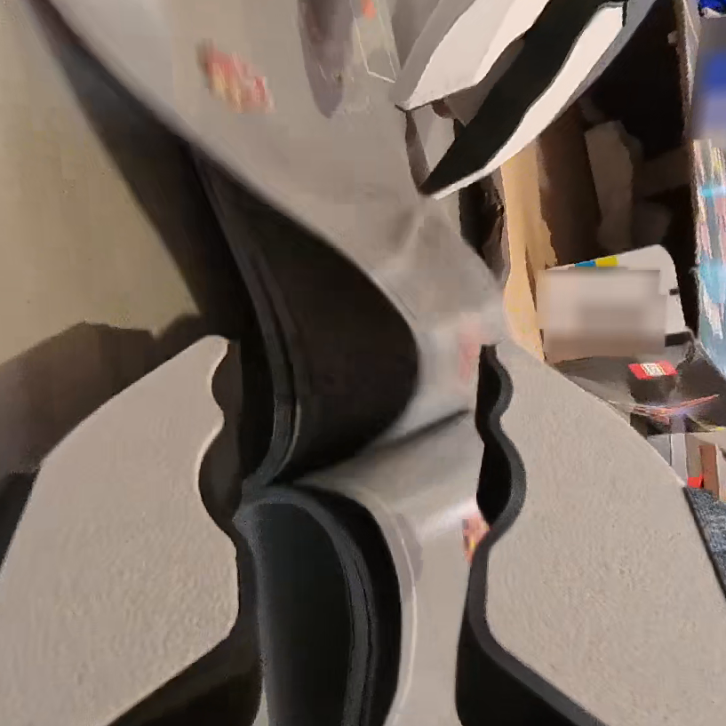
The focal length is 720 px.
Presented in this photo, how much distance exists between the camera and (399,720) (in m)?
0.149

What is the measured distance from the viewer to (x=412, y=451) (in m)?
0.196

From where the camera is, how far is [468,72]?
0.658 feet

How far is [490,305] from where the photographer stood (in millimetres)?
257

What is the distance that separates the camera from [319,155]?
0.209 m

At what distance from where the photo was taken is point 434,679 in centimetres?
16.5
